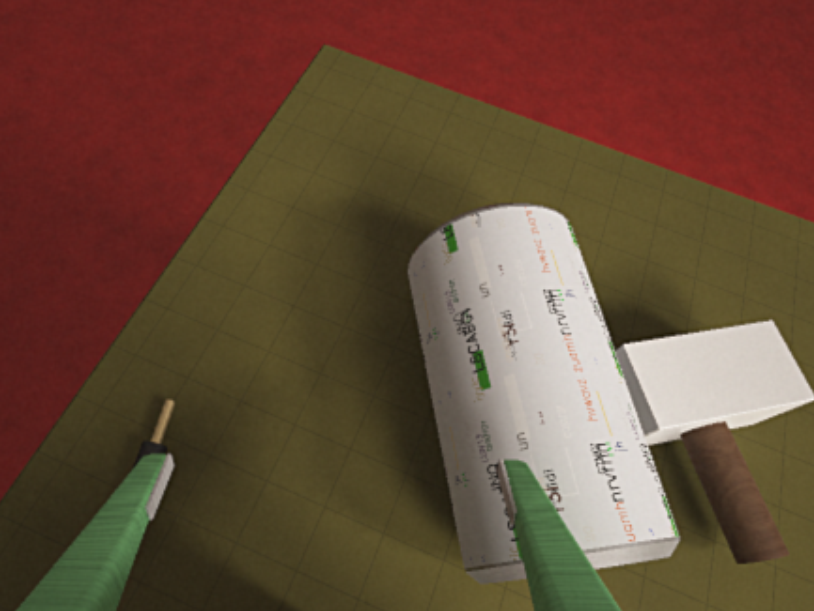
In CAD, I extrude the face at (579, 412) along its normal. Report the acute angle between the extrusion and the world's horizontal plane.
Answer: 88°
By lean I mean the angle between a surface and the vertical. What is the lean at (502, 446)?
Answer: 49°
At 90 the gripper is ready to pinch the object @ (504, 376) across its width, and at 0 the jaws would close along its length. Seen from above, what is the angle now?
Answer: 82°
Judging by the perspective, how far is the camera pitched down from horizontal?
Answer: 60°
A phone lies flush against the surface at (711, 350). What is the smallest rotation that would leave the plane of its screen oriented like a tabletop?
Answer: 0°
